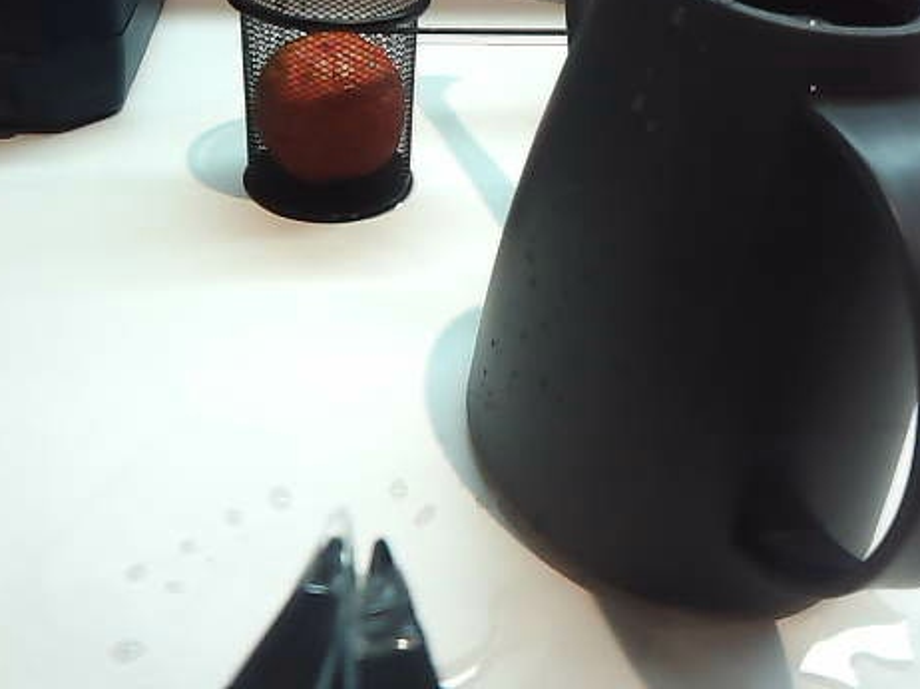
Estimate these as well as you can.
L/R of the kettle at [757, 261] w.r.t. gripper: right
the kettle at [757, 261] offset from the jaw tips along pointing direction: 4.3in
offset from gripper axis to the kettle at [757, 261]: right by 3.1in / down by 1.1in
